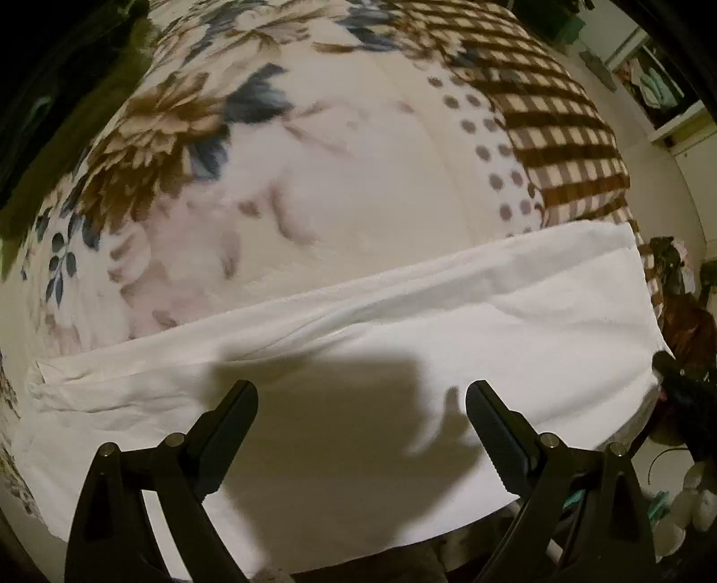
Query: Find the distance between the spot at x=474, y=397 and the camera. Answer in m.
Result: 0.100 metres.
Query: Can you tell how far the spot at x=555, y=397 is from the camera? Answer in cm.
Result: 12.2 centimetres.
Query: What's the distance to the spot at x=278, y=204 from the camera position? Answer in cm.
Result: 12.4 centimetres.
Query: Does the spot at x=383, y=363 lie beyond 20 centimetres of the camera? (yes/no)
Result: No.
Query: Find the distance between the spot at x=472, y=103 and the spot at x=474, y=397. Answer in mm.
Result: 183 millimetres.
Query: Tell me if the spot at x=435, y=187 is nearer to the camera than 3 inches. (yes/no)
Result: No.
